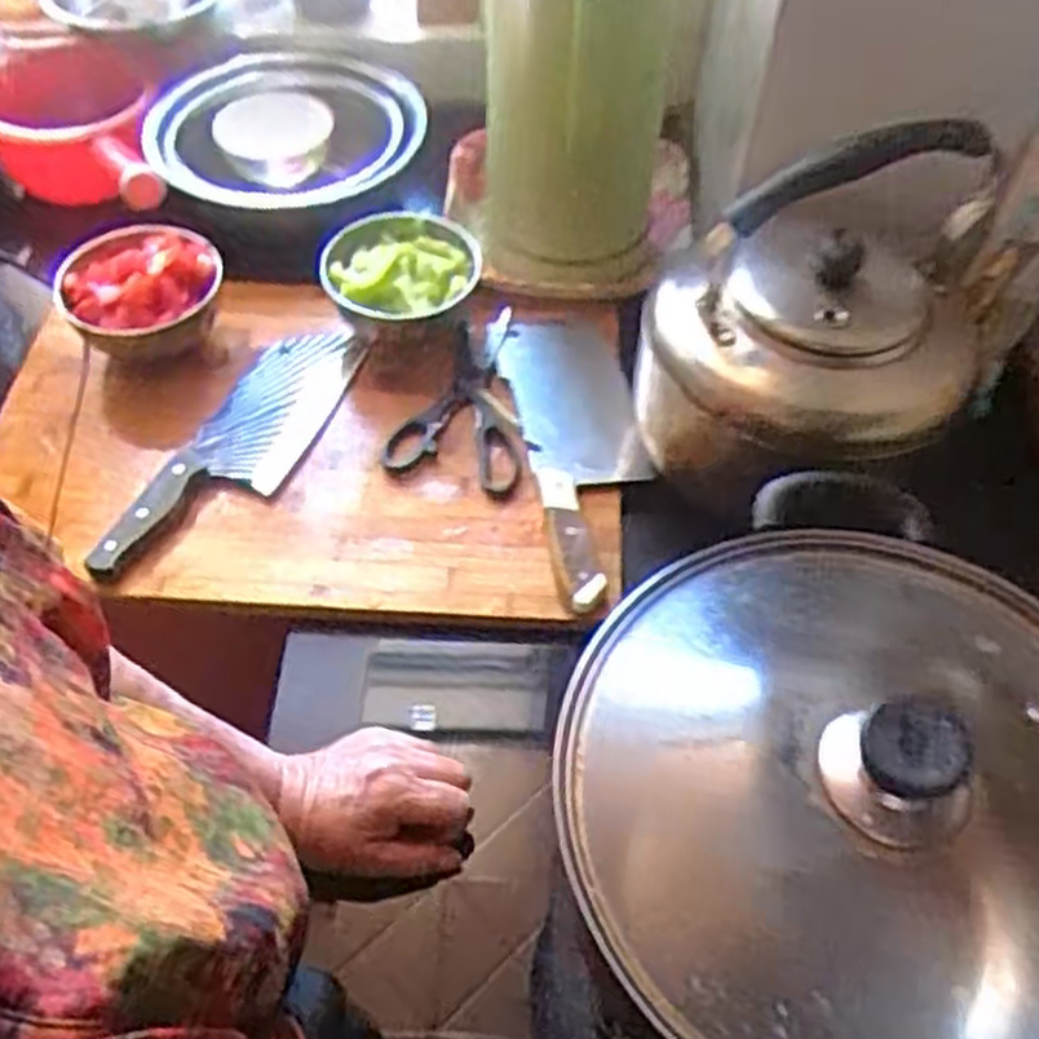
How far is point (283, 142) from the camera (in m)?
1.01
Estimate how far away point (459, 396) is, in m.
0.85
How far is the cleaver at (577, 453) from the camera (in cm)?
84.8
